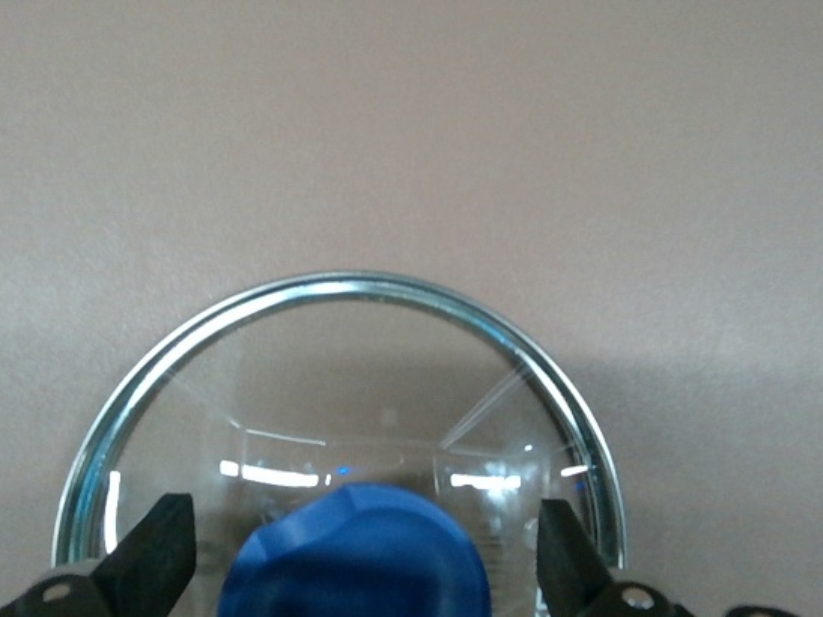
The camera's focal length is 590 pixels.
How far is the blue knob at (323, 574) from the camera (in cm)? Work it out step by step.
True span ≈ 6.0 cm
Edges: (229, 574), (486, 574)
Span in the image = 486 - 229 = 257 px
Distance from the camera = focal length * true span / span in the image = 590 * 6.0 / 257 = 13.8 cm
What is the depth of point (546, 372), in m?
0.195
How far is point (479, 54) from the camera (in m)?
0.206
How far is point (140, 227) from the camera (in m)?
0.188
